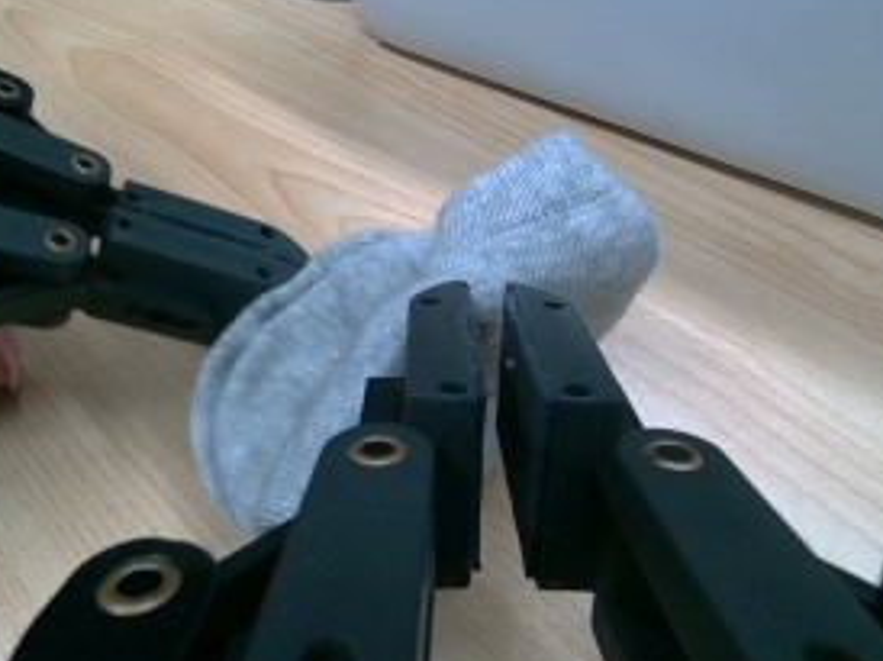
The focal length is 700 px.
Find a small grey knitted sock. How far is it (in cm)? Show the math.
Position in the image: (546, 227)
Edges: (193, 450), (629, 193)
Apparent size = sqrt((629 - 193)^2 + (450 - 193)^2) = 506 px
Actual size: about 8.1 cm
Depth = focal length * actual size / apparent size = 700 * 8.1 / 506 = 11.2 cm
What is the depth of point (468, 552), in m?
0.079
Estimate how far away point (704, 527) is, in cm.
6.0
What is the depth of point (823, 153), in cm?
15.8
